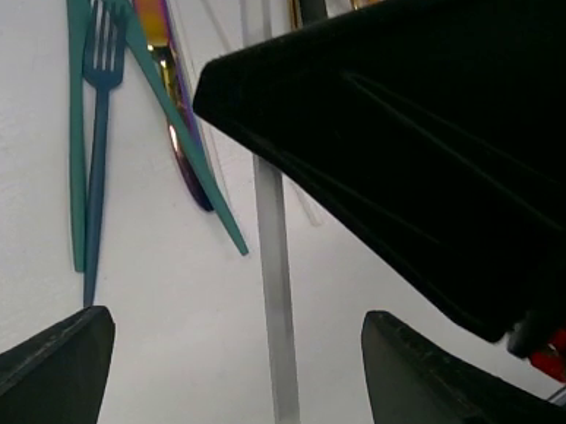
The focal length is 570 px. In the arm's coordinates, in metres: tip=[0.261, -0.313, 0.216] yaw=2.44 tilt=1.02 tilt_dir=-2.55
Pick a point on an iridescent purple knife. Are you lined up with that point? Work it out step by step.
Iridescent purple knife: pixel (151, 6)
Spot straight below the gripper: (115, 309)
Offset right in the picture ≈ 0.015 m
Offset up in the picture ≈ 0.178 m
Picture right, in the arm's axes = (cos(yaw), sin(yaw)) = (cos(2.44), sin(2.44)) = (-0.764, 0.645)
Picture up, in the arm's axes = (-sin(yaw), cos(yaw)) = (-0.645, -0.764)
Move = offset right × picture right + offset up × picture up = 0.015 × (-0.764, 0.645) + 0.178 × (-0.645, -0.764) = (-0.126, -0.126) m
Goal = tip + move = (0.261, -0.313) + (-0.126, -0.126) = (0.135, -0.439) m
Length of the move = √((-0.126)² + (-0.126)²) = 0.178 m
Lined up (within 0.02 m)? 0.178 ≥ 0.02, so no
